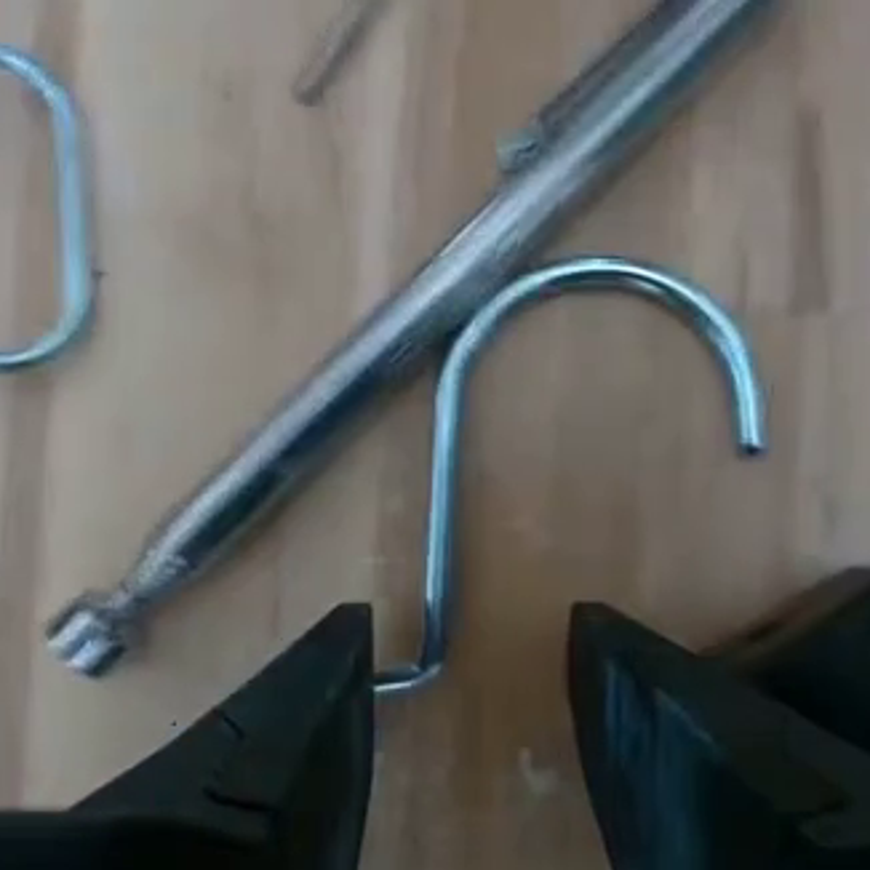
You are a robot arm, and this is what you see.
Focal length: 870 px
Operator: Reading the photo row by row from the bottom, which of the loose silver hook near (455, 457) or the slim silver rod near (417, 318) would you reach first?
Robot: The loose silver hook
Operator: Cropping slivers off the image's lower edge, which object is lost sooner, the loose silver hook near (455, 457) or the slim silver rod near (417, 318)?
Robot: The loose silver hook
